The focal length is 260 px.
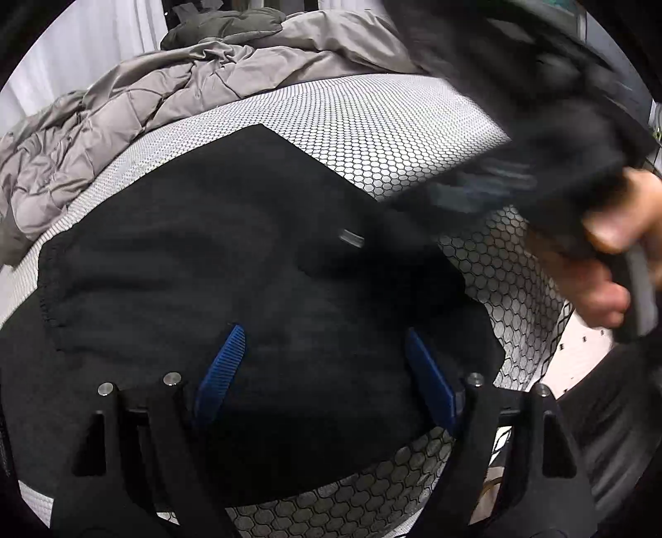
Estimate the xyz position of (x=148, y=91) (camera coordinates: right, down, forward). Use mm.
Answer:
(-451, -452, 429)

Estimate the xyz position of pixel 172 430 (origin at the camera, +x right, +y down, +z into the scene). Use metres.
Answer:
(-0.042, 0.045, 0.051)

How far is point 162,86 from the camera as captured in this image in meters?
0.440

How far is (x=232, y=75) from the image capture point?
46.3 centimetres

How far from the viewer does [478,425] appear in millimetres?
53

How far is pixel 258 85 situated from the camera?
462 millimetres

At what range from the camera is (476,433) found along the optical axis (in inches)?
1.99

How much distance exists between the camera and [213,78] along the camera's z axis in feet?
1.521

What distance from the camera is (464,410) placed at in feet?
0.211

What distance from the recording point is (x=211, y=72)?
0.460 metres

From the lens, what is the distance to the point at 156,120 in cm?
45.6

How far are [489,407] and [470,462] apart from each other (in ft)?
0.082

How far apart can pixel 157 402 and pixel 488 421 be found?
0.100 meters

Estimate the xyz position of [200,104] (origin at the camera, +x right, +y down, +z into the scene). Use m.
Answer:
(-0.289, -0.381, 0.464)
